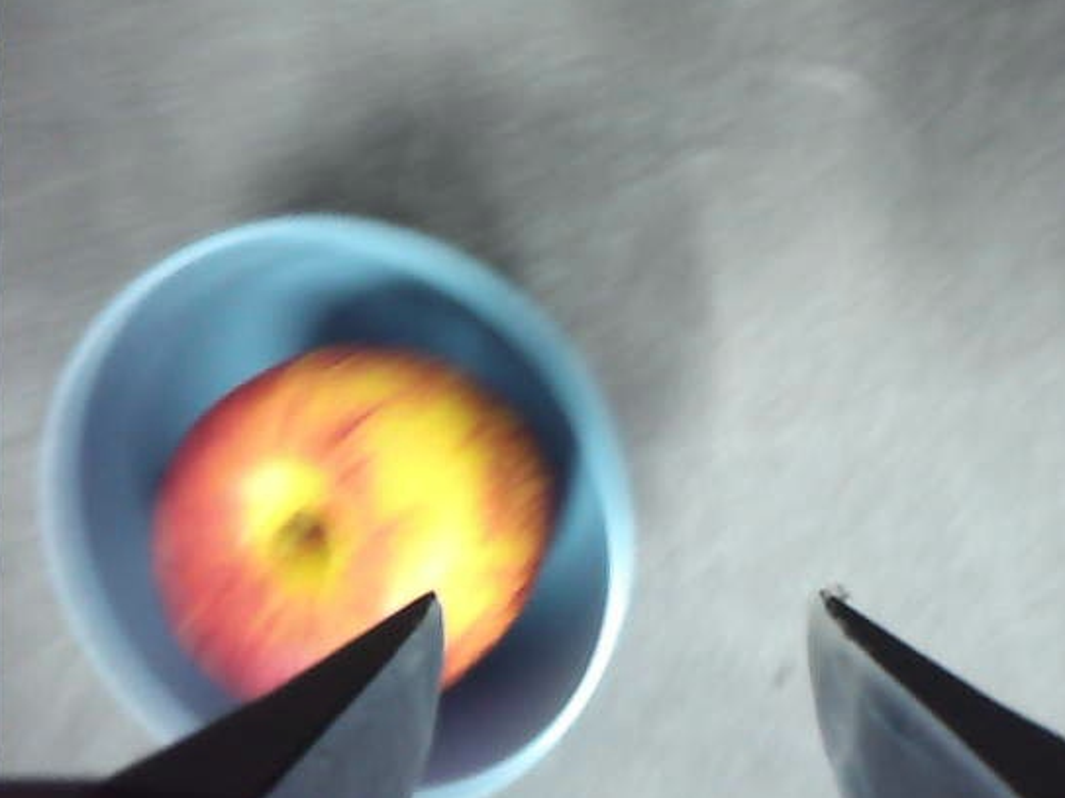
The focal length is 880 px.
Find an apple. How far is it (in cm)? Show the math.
Position in the image: (344, 510)
Edge pixels: (154, 532), (551, 505)
Apparent span = sqrt((551 - 154)**2 + (532 - 505)**2) = 398 px
True span ~ 8.1 cm
Distance = focal length * true span / apparent span = 880 * 8.1 / 398 = 17.9 cm
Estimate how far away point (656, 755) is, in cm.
24.4
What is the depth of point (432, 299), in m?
0.20
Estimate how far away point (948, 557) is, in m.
0.22
